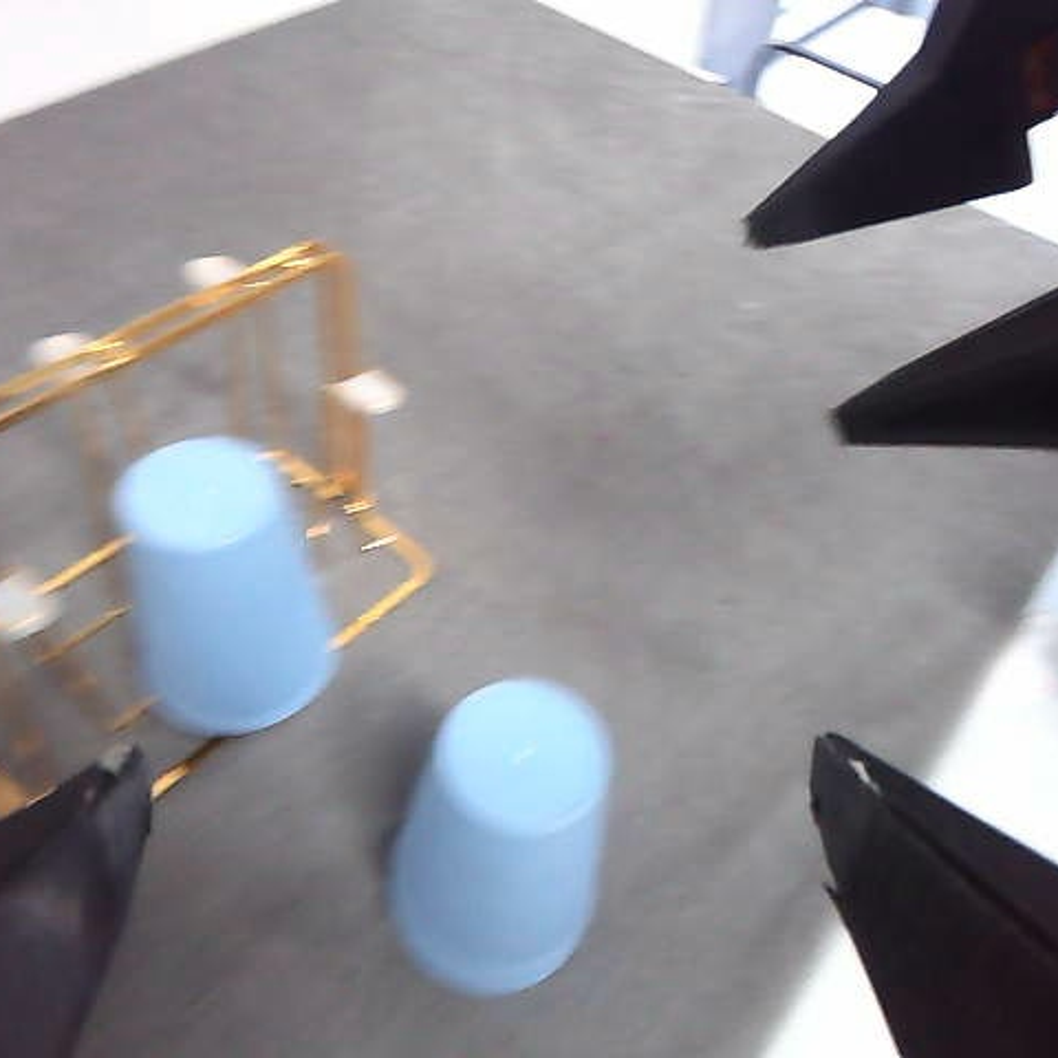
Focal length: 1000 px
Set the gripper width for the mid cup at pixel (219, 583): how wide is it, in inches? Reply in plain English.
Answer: The mid cup at pixel (219, 583) is roughly 2.7 in across.
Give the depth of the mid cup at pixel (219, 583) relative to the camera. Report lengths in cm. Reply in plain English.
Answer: The mid cup at pixel (219, 583) lies at roughly 36.3 cm from the camera.
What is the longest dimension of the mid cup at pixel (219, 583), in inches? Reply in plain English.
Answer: The longest visible dimension of the mid cup at pixel (219, 583) is 5.0 in.
